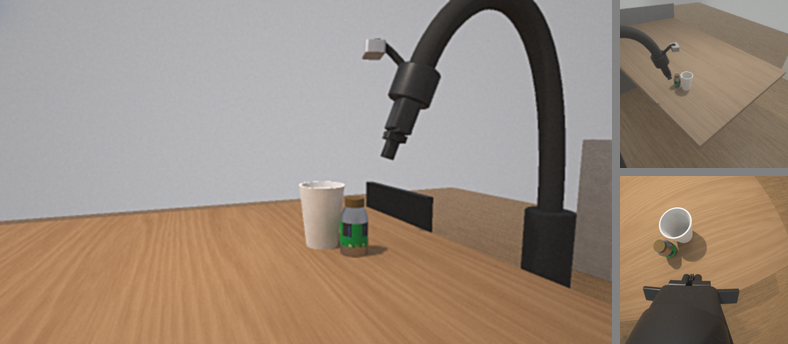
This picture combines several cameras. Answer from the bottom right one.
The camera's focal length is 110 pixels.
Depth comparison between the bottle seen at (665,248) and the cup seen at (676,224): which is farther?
The cup.
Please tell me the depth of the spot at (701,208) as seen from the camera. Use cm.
About 32.5 cm.
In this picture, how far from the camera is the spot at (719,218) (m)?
About 0.322 m.
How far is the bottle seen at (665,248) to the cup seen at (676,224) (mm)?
About 90 mm.
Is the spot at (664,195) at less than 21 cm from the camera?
Nope.
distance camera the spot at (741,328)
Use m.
About 1.109 m.
